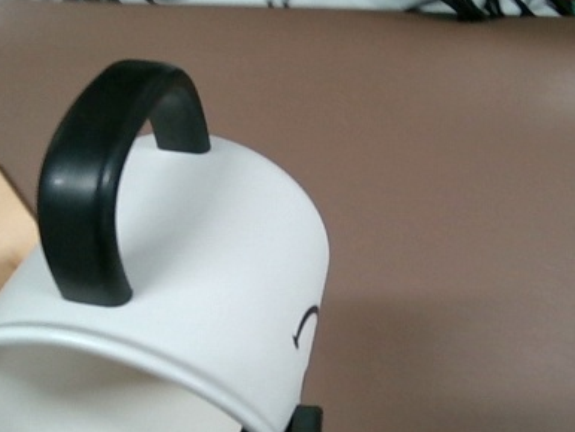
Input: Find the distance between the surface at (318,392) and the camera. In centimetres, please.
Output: 44.8 cm from the camera.
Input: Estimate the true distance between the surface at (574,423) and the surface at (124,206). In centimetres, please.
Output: Roughly 43.1 cm in a straight line.
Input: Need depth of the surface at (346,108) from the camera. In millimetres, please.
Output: I'd estimate 513 mm.
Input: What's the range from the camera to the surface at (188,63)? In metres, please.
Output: 0.527 m.
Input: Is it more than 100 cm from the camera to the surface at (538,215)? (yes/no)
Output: No
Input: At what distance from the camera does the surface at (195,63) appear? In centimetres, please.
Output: Estimated at 52.7 cm.
